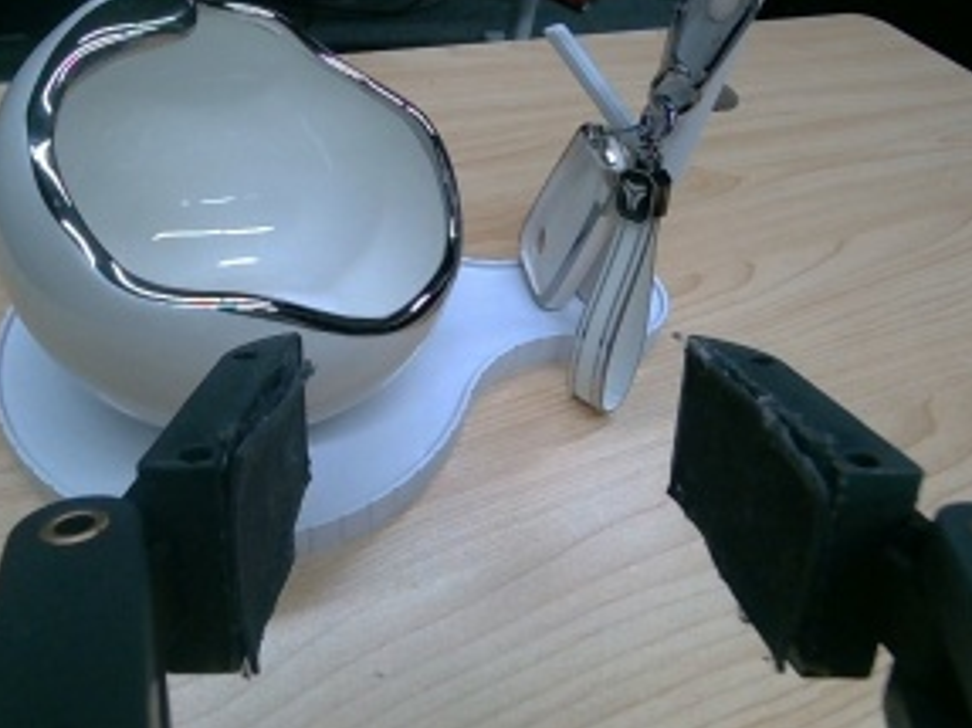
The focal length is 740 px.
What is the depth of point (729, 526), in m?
0.088
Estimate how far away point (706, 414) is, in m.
0.094
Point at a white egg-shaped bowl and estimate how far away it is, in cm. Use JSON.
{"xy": [221, 194], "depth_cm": 25.9}
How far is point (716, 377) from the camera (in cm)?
9.1
